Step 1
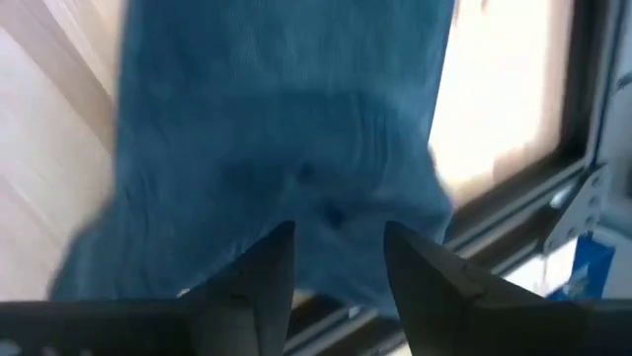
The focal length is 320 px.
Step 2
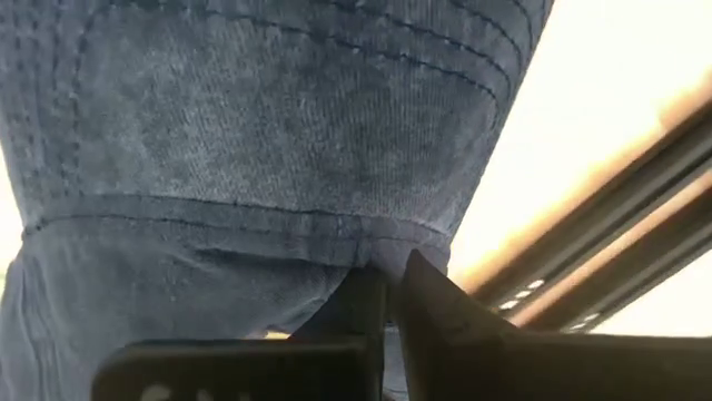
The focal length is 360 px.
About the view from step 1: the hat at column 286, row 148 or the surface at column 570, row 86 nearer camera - the hat at column 286, row 148
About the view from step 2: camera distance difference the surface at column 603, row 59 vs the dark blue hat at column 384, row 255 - 9.4 centimeters
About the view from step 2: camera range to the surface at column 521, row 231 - 23.1 centimeters
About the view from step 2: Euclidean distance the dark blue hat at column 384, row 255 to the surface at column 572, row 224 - 18.5 centimeters
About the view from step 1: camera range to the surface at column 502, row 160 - 22.5 centimeters
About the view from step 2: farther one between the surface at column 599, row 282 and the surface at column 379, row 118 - the surface at column 599, row 282
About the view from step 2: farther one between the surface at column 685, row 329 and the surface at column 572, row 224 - the surface at column 685, row 329
